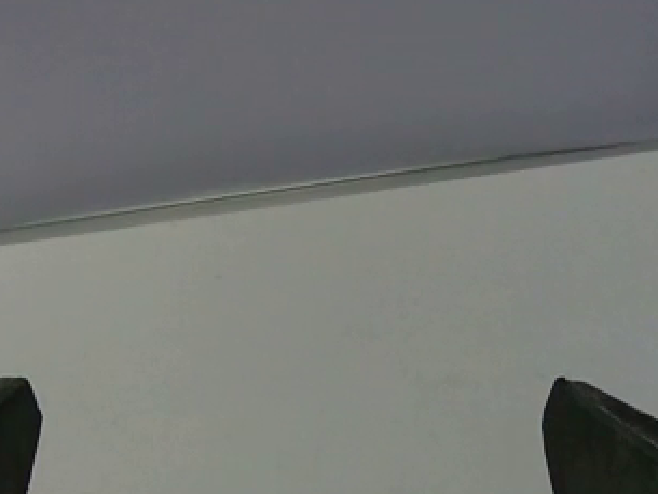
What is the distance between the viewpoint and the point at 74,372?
70.9 centimetres

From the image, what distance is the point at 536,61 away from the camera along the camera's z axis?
2.538ft

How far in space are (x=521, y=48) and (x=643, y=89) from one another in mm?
126

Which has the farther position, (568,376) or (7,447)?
(568,376)

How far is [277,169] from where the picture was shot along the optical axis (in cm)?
85.5

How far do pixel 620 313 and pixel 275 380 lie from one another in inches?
10.56

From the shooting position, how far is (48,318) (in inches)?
30.10

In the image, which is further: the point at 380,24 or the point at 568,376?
the point at 380,24

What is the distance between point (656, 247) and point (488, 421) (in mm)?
217

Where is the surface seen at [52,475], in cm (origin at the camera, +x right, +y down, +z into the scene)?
(-21.1, 17.5, 63.3)

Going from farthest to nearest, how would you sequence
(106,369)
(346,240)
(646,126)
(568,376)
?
(646,126) > (346,240) > (106,369) > (568,376)

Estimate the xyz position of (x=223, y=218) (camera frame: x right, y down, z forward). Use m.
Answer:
(-0.104, -0.027, 0.827)

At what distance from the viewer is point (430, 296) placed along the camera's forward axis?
70.0 centimetres

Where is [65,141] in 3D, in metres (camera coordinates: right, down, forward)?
(-0.259, -0.104, 0.828)

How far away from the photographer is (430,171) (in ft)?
2.767

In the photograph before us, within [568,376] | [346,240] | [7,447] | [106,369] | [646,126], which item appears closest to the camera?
[7,447]

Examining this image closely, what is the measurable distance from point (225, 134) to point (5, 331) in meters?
0.277

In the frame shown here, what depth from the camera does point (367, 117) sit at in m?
0.812

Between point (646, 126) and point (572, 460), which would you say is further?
point (646, 126)

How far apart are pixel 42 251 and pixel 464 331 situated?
43.5 cm

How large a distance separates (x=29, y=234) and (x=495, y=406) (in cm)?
53.1

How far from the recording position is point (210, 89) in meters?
0.789

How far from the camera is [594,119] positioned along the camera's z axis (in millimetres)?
817
